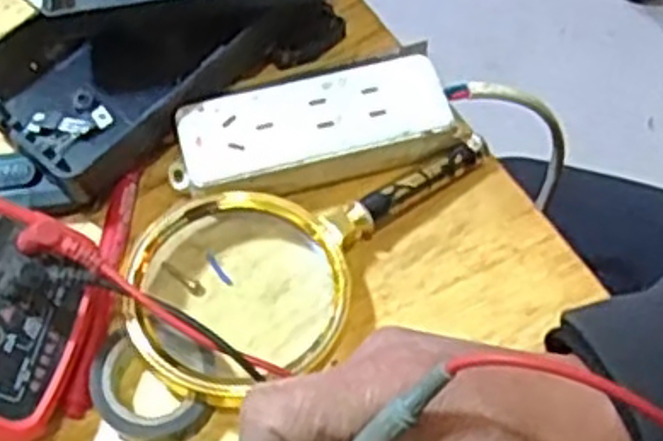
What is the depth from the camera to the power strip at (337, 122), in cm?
43.2
